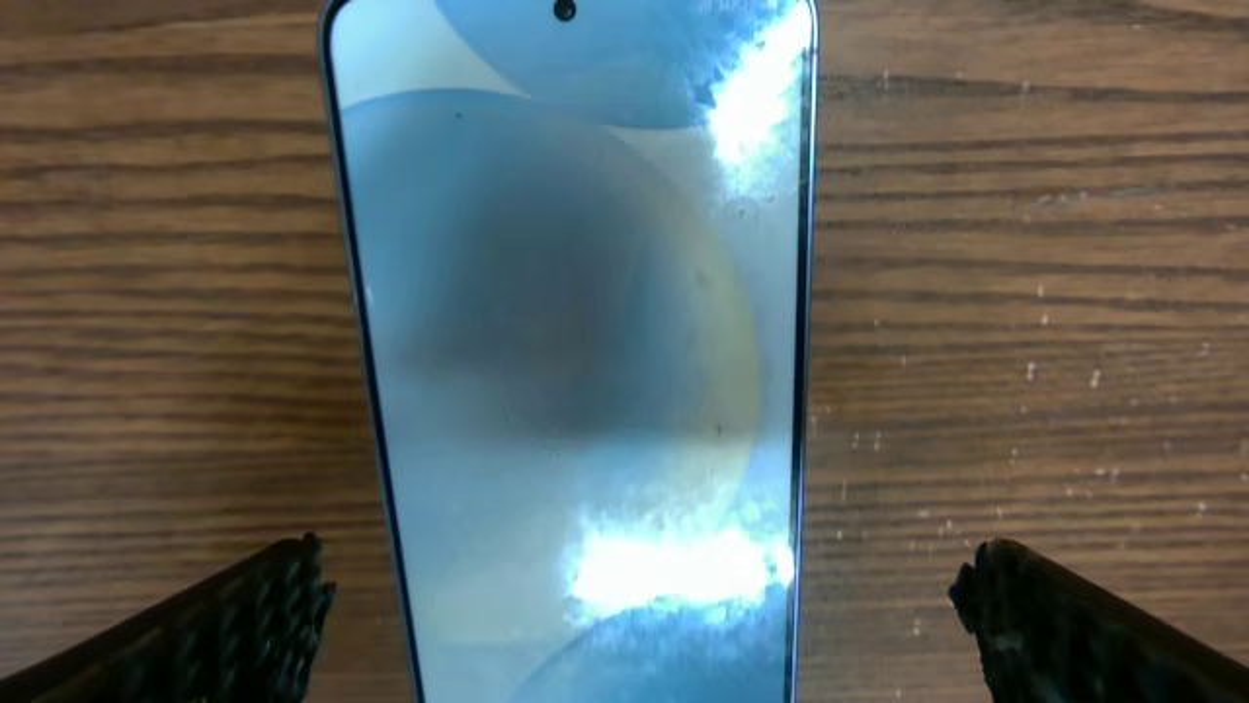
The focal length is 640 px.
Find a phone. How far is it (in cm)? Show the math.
Location: (574, 153)
Endpoints: (363, 351), (806, 351)
Size in the image = 806 - 363 = 443 px
Physical size ~ 8.1 cm
Depth = focal length * physical size / size in the image = 640 * 8.1 / 443 = 11.7 cm
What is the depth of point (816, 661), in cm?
13.4
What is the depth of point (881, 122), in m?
0.107
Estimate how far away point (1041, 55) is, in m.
0.105
